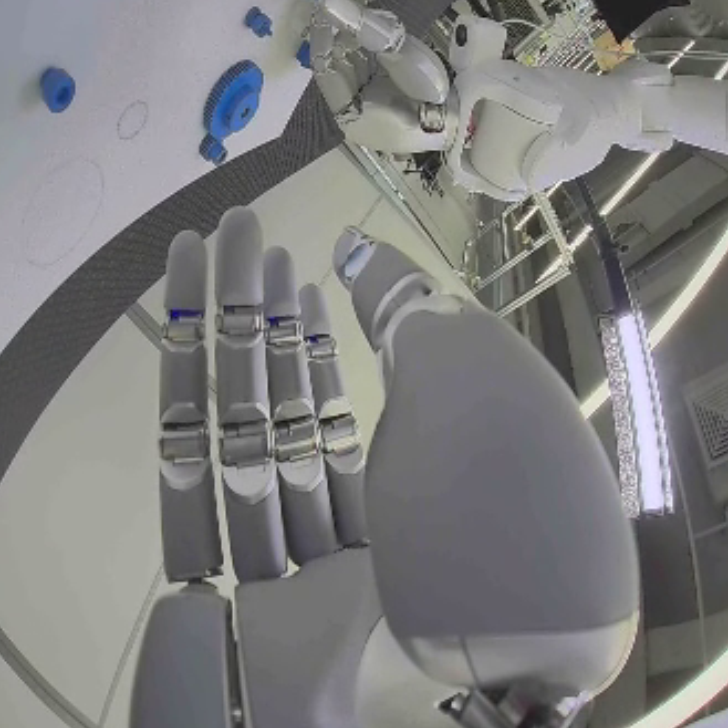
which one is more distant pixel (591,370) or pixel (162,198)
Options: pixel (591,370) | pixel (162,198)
pixel (591,370)
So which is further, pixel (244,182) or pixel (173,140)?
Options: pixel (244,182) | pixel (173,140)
pixel (244,182)
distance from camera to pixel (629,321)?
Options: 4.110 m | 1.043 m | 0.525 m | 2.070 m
0.525 m
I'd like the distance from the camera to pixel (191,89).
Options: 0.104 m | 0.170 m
0.170 m
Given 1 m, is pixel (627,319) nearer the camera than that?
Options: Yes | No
Yes
